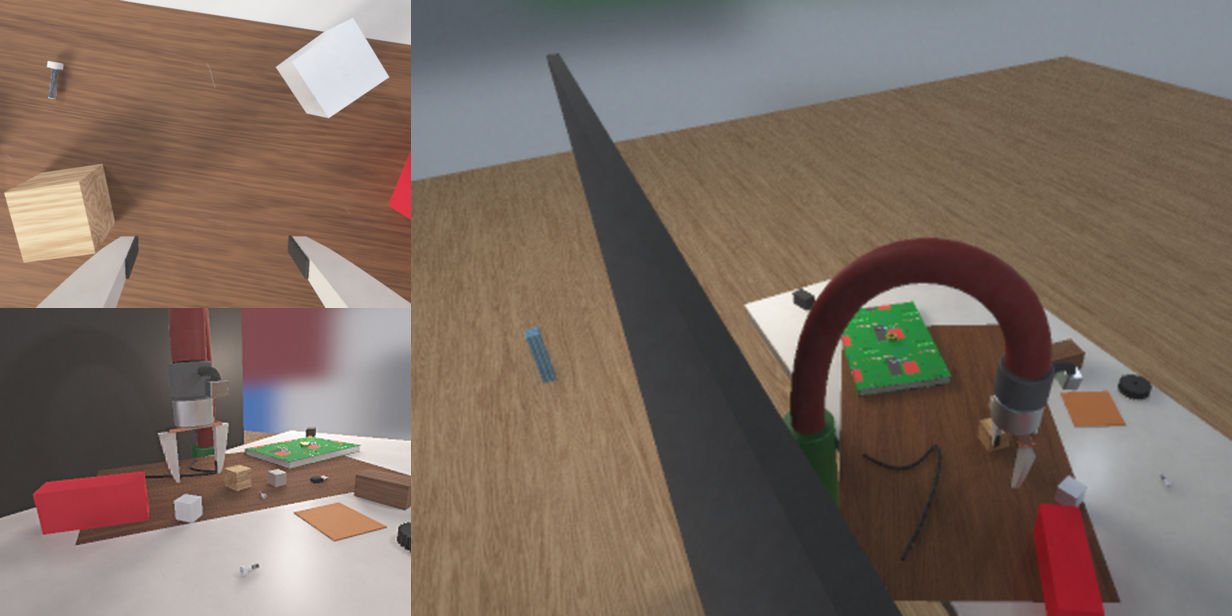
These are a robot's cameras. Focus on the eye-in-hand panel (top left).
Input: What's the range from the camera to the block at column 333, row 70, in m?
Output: It's 0.138 m away.
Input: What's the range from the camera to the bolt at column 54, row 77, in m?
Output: Estimated at 0.160 m.
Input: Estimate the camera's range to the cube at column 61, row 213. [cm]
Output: 14.2 cm.
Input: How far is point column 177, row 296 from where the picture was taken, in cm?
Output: It's roughly 19.2 cm from the lens.
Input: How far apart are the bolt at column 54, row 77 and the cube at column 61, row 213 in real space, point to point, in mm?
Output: It's about 70 mm.
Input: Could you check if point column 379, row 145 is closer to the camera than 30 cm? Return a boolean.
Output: true
